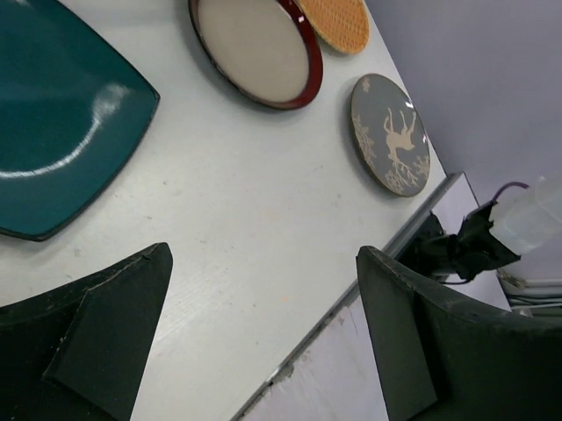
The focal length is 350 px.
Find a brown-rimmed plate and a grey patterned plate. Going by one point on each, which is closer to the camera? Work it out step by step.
Brown-rimmed plate: at (260, 43), depth ~ 44.6 cm
Grey patterned plate: at (391, 138), depth ~ 59.6 cm
Comparison: 44.6 < 59.6
Closer: brown-rimmed plate
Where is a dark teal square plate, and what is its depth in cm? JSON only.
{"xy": [79, 107], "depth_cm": 27.7}
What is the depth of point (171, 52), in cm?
36.2
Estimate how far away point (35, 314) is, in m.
0.074
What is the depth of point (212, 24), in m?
0.404
